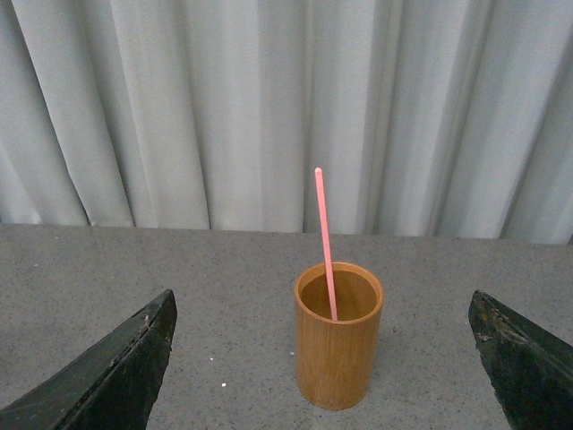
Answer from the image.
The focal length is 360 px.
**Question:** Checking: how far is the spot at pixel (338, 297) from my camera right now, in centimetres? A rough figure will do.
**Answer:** 37 cm

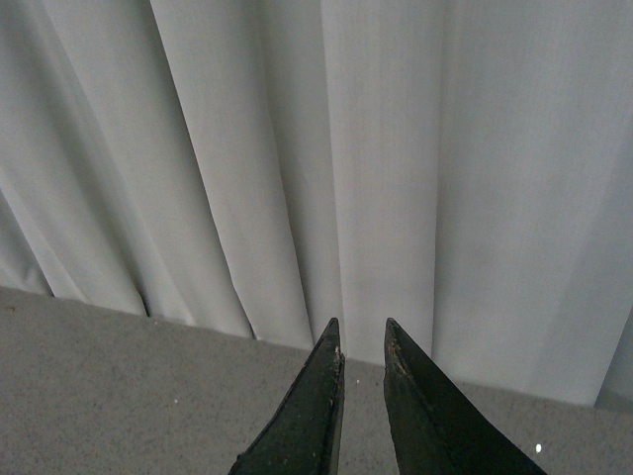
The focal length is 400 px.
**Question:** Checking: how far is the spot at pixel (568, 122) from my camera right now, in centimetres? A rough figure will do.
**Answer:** 26 cm

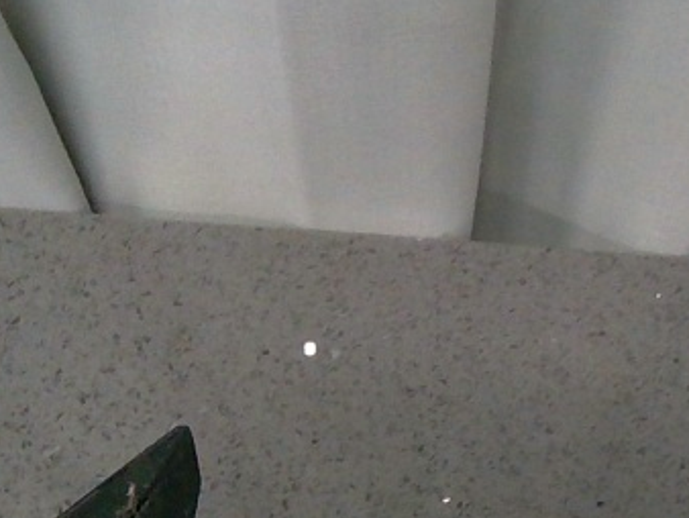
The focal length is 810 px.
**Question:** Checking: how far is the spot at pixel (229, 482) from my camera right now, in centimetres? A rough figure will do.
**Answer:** 29 cm

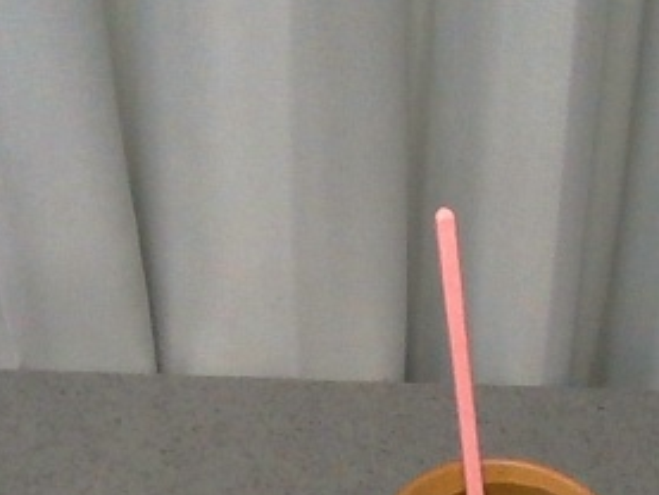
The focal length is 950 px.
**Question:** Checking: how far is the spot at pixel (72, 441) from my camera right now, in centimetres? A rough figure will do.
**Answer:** 58 cm

